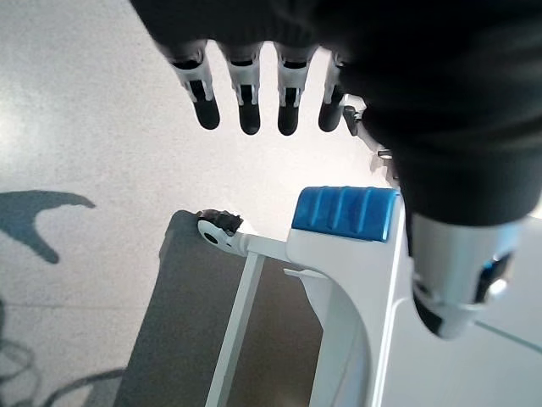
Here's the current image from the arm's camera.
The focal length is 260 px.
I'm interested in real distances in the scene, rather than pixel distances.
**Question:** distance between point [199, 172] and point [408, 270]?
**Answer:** approximately 526 mm

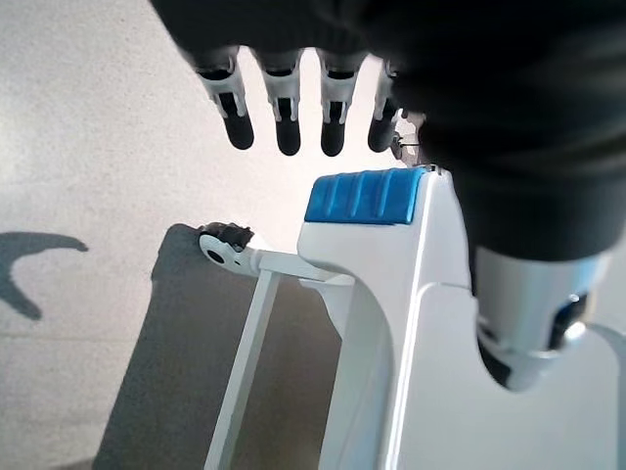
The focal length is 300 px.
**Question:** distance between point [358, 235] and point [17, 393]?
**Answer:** approximately 506 mm

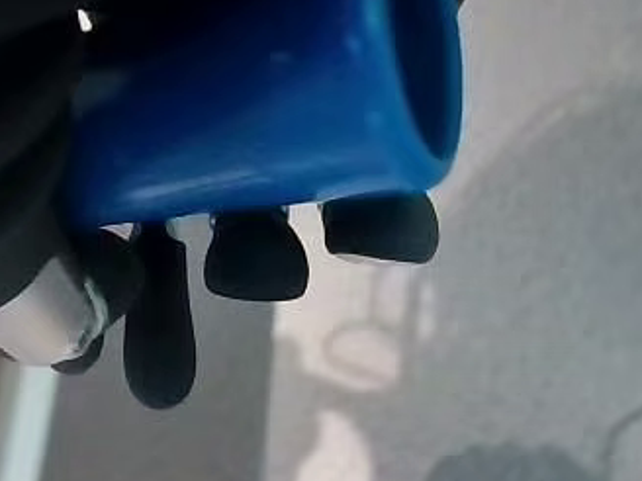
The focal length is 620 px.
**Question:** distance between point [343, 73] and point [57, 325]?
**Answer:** approximately 66 mm

